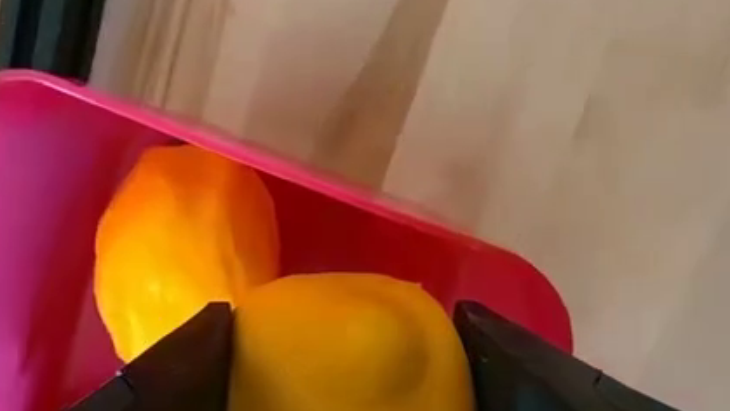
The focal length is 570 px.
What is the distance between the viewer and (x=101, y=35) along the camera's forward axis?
6.38 inches

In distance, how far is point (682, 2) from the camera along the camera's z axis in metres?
0.154

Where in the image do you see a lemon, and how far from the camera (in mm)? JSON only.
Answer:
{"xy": [347, 396], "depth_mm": 84}

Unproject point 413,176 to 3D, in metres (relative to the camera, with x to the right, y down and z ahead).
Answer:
(0.013, -0.008, 0.164)

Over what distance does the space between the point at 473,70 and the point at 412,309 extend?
0.089 metres

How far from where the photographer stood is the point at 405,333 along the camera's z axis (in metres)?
0.087

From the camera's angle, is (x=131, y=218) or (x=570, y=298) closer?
(x=131, y=218)

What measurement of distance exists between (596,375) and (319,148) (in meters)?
0.104

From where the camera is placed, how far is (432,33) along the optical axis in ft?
0.518

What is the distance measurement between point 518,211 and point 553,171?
1.4 centimetres

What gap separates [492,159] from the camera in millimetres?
162

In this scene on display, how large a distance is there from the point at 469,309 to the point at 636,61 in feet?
0.303

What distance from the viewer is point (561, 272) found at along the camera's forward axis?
16.6 centimetres

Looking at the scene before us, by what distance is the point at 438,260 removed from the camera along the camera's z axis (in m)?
0.161

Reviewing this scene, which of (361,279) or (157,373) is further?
(361,279)

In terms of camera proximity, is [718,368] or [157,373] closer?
[157,373]

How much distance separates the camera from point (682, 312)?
166 mm

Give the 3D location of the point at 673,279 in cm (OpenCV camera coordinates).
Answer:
(8.4, 2.1, 16.5)
